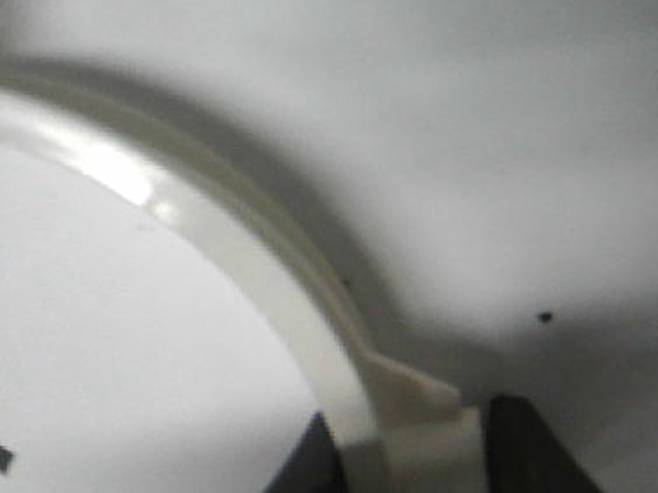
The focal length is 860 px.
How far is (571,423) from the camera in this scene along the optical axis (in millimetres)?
127

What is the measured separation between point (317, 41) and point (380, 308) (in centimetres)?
4.0

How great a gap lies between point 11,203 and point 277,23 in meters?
0.05

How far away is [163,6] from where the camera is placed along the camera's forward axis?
12.3 cm

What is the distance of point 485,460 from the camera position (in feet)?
0.31

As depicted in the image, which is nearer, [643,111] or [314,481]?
[314,481]

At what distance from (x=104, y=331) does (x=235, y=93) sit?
4.2 centimetres

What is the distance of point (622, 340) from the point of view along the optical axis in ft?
0.41

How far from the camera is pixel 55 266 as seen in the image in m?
0.13

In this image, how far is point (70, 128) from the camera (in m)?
0.11

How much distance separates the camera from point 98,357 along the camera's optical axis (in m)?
0.14

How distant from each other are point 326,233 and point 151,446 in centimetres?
4.4

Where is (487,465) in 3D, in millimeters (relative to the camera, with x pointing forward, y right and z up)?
(94, 17, -24)

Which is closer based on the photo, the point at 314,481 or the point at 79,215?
the point at 314,481

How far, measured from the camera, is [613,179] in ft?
0.39

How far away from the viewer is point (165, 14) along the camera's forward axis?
123 mm

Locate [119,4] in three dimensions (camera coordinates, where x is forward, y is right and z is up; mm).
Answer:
(124, -29, 34)

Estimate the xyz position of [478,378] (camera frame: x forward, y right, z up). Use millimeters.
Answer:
(128, 22, -20)

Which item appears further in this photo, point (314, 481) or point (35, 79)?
point (35, 79)

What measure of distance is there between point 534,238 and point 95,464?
76mm

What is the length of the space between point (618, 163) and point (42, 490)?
4.00 inches
